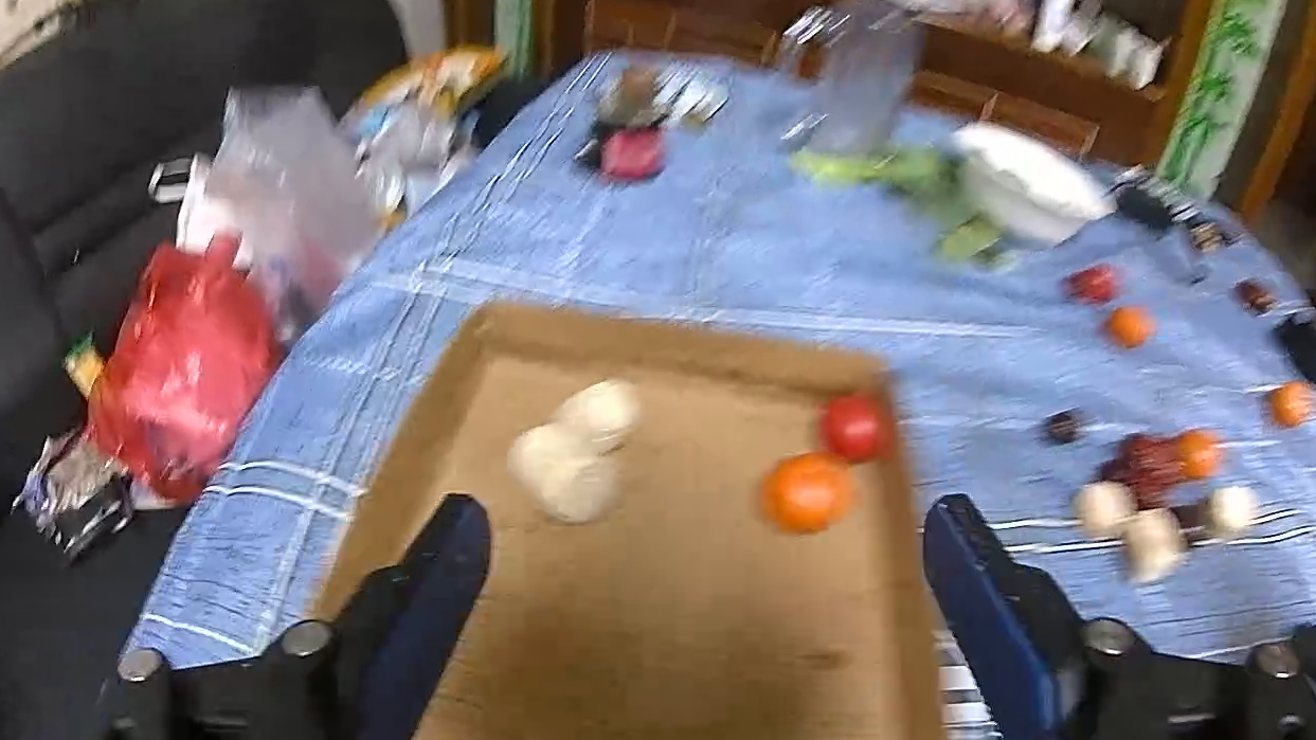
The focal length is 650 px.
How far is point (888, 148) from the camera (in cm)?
55.4
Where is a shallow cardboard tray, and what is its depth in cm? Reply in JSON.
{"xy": [658, 671], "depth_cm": 20.7}
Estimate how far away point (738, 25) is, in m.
1.056
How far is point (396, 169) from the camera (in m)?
0.883
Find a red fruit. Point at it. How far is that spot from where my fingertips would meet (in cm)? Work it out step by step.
Where the fingertips would meet: pixel (706, 494), depth: about 13.1 cm
Red fruit: pixel (854, 426), depth: about 28.7 cm
Ahead = object depth - fingertip depth = 28.7 - 13.1 = 15.6 cm
Right of the fingertips: about 6.7 cm
Down from the fingertips: about 1.1 cm
Distance = sqrt(ahead^2 + right^2 + down^2) = sqrt(15.6^2 + 6.7^2 + 1.1^2) = 17.0 cm
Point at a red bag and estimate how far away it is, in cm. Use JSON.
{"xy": [182, 374], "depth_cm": 46.9}
